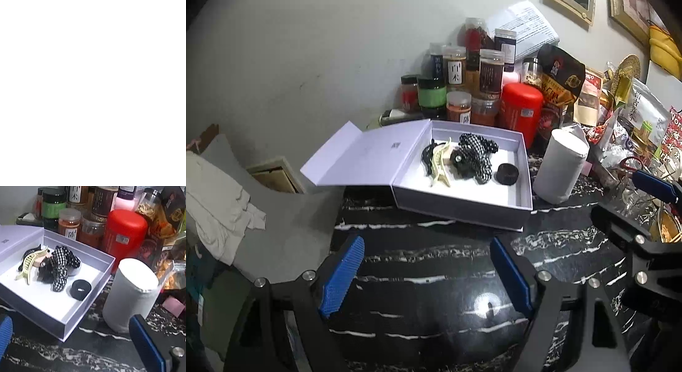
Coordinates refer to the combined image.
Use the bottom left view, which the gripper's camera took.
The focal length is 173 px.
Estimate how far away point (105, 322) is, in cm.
33.6
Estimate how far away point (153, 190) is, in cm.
38.5
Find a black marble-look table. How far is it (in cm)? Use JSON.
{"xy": [61, 358], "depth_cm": 27.2}
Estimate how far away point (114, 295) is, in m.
0.291
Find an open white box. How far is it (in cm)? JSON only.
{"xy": [71, 322], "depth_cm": 29.5}
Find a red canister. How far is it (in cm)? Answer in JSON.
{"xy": [125, 235], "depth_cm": 36.8}
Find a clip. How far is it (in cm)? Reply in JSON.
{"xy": [31, 264], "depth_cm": 41.3}
